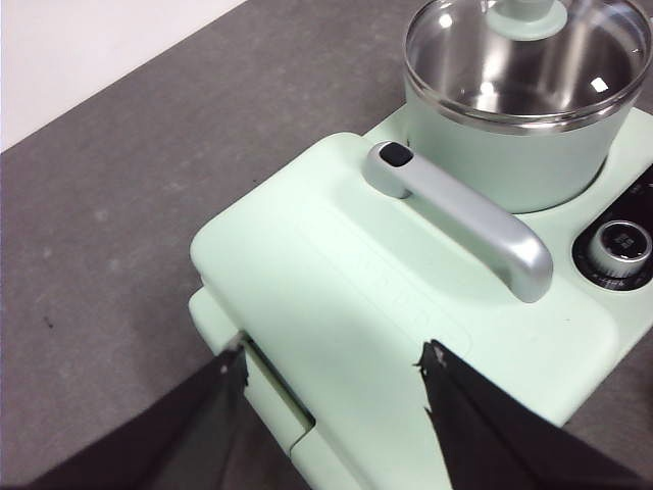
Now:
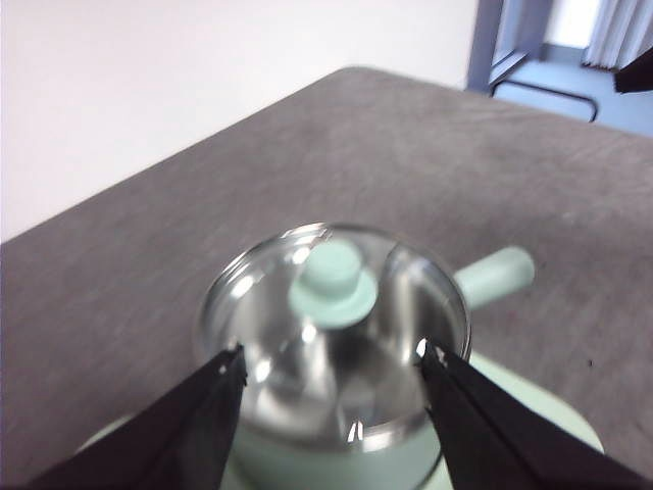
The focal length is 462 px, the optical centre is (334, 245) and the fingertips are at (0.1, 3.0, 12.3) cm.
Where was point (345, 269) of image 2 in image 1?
out of view
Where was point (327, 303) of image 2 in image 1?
[521, 23]
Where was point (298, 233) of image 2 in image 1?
out of view
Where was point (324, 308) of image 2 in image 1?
[518, 28]
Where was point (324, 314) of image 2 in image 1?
[518, 33]
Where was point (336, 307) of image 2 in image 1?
[529, 25]
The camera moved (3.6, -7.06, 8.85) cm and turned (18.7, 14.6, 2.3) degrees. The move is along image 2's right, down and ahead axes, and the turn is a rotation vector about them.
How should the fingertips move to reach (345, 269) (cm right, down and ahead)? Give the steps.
Match in image 1: out of view, so can't triangulate
Depth ~ 25.0 cm
Right of the camera = (x - centre x) * depth / focal length = (345 - 334) * 25.0 / 462 = 0.6 cm
Down from the camera = (y - centre y) * depth / focal length = (269 - 245) * 25.0 / 462 = 1.3 cm
Offset = (right, down, depth) - fingertips = (0.6, 1.3, 25.0) - (0.1, 3.0, 12.3) = (0.5, -1.7, 12.7) cm
Between the fingers? no
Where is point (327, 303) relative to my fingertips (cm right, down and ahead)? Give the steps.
Match in image 1: (521, 23)
Lens distortion: small
Corrected for the turn = (521, 23) rotated by (-18.7, -14.6, -2.3) degrees = (378, 193)
Parallax in y = 193 - 303 = -110 px
Pixels from centre = 193 - 245 = -52 px
Depth = (focal length * move down - pixels from centre * move ahead) / parallax = (462 * (-7.06) - (-52) * 8.85) / (-110) = (-3261.72 - (-460.2)) / (-110) = -2801.52 / (-110) = 25.5 cm
Right of the camera = (x - centre x) * depth / focal length = (327 - 334) * 25.5 / 462 = -0.4 cm
Down from the camera = (y - centre y) * depth / focal length = (303 - 245) * 25.5 / 462 = 3.2 cm
Offset = (right, down, depth) - fingertips = (-0.4, 3.2, 25.5) - (0.1, 3.0, 12.3) = (-0.5, 0.2, 13.2) cm
Between the fingers? no
